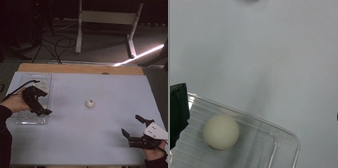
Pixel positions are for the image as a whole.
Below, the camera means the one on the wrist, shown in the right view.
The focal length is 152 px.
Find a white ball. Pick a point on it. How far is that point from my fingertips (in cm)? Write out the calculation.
Where the fingertips would meet: at (262, 92), depth ≈ 11.2 cm
White ball: at (220, 131), depth ≈ 16.6 cm
Forward = object depth - fingertip depth = 16.6 - 11.2 = 5.4 cm
Right of the fingertips ≈ -4.1 cm
Down from the fingertips ≈ 4.5 cm
Straight-line distance = sqrt(forward^2 + right^2 + down^2) = sqrt(5.4^2 + (-4.1)^2 + 4.5^2) = 8.1 cm
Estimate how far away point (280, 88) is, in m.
0.21
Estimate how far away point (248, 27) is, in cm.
23.5
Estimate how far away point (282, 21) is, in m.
0.24
